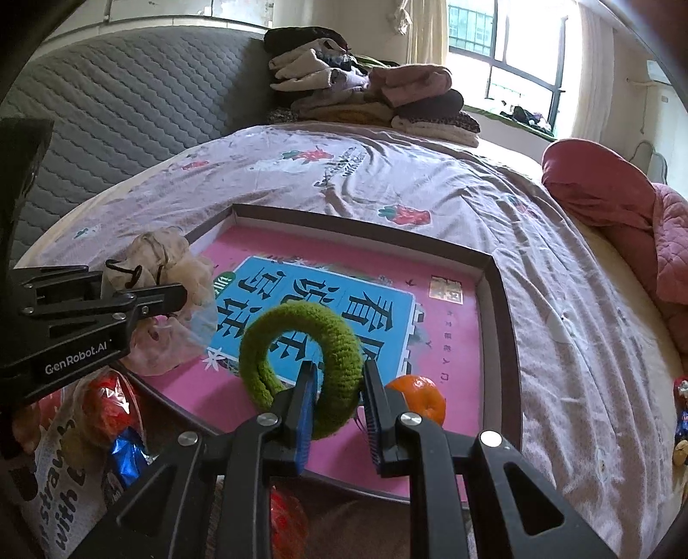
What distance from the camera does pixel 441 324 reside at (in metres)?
0.201

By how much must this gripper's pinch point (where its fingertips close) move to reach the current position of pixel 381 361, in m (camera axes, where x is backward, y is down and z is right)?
(-0.045, 0.005, 0.026)

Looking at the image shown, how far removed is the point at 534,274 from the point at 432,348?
0.195 m

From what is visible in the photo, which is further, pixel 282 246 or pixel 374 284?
pixel 282 246

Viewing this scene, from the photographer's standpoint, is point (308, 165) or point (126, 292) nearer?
point (126, 292)

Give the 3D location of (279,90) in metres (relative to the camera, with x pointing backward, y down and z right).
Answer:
(-0.916, -0.981, -0.288)

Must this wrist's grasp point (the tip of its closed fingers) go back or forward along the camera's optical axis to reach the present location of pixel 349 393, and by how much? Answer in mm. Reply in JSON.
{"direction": "back", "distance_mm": 23}

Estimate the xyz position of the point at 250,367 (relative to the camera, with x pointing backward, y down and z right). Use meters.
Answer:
(-0.134, 0.036, -0.050)

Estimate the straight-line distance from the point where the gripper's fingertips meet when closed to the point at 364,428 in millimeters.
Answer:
40

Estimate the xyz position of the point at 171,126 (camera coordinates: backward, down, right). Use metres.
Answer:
(-0.605, -0.590, -0.573)

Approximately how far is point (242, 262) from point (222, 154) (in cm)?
47.1

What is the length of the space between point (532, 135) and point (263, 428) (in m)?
3.038

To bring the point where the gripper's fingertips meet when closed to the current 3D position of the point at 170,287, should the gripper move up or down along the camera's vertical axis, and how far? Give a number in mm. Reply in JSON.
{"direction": "up", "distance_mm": 45}

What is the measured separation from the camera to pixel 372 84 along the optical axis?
89.2 cm

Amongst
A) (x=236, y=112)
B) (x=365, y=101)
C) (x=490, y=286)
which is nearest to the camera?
(x=490, y=286)

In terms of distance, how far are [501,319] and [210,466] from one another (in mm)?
208

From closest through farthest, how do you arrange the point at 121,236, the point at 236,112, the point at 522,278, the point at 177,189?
the point at 522,278
the point at 121,236
the point at 177,189
the point at 236,112

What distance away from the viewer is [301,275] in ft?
0.776

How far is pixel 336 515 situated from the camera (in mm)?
104

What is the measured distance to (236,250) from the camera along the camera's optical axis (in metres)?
0.265

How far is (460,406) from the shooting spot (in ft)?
0.485

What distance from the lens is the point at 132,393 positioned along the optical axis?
104 millimetres

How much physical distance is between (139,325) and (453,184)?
0.510m

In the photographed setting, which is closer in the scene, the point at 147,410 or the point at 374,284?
the point at 147,410

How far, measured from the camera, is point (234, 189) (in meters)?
0.377

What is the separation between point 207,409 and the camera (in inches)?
5.49

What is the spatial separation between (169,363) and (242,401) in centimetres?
5.8
